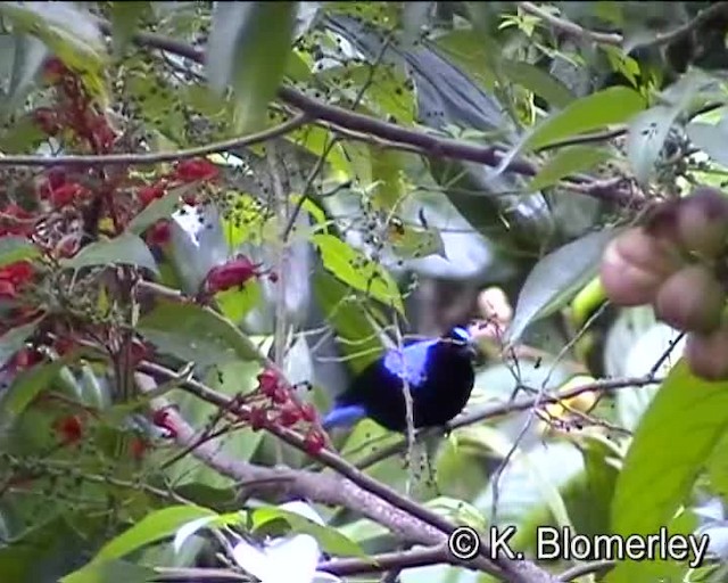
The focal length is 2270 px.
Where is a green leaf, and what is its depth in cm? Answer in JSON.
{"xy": [151, 531], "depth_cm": 159.0}
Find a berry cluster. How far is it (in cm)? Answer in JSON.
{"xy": [281, 410], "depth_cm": 176.4}
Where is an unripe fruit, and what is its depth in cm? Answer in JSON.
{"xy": [691, 301], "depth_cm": 125.8}
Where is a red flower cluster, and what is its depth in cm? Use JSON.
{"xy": [233, 274], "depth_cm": 173.7}
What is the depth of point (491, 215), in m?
1.974
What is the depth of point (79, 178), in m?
1.670
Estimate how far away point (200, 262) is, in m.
1.944
